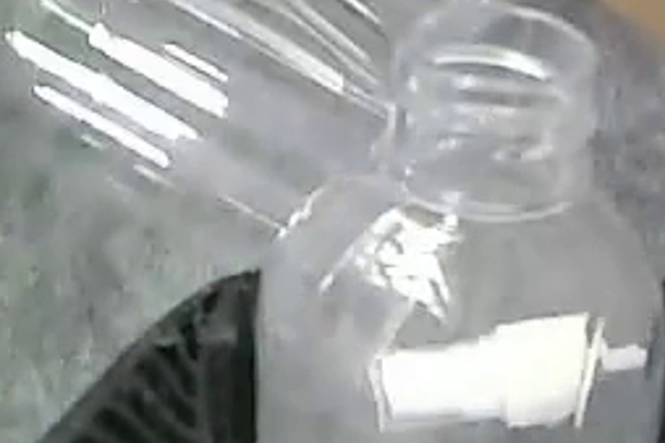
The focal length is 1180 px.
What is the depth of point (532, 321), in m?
0.12
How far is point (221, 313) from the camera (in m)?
0.12
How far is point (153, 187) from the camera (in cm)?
23.4
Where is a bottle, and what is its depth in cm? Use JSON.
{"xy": [464, 352], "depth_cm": 12.3}
